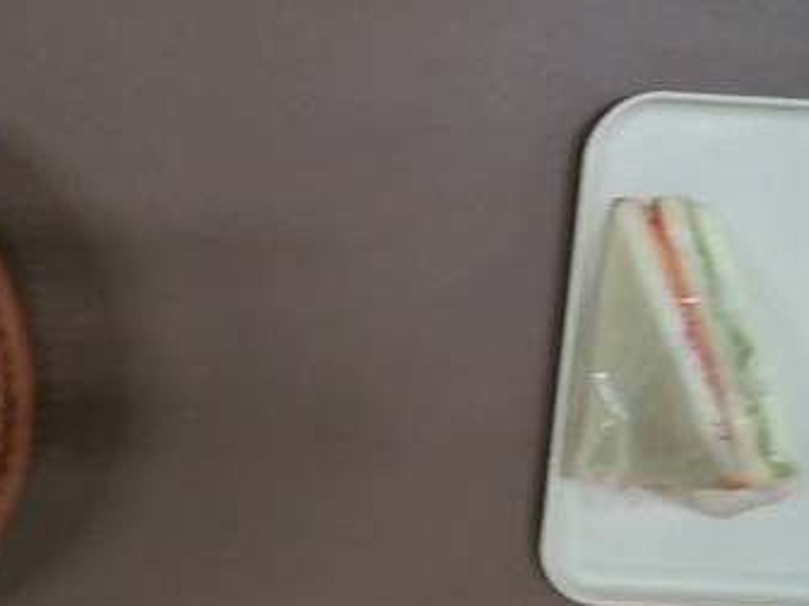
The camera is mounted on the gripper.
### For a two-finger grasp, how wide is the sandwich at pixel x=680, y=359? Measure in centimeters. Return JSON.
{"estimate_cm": 9}

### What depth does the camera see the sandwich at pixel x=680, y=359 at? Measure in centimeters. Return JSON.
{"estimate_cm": 42}

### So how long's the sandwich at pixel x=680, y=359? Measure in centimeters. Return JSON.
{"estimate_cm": 14}

